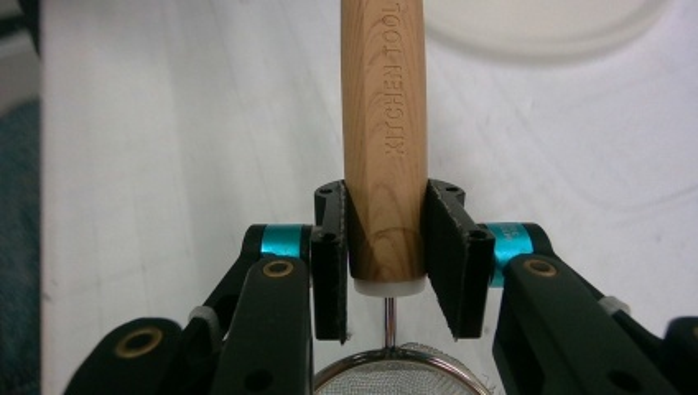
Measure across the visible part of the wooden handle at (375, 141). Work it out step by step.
Physical size ≈ 2.4 cm
Edge pixels: (344, 141), (425, 141)
Size in the image = 425 - 344 = 81 px
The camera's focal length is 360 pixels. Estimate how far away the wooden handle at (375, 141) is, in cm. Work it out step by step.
Depth = focal length × physical size / size in the image = 360 × 2.4 / 81 = 10.7 cm
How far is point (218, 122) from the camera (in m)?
0.220
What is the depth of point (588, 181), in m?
0.188
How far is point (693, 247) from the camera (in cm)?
17.0
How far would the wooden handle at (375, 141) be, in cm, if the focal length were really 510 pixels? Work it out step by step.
Depth = focal length × physical size / size in the image = 510 × 2.4 / 81 = 15.1 cm
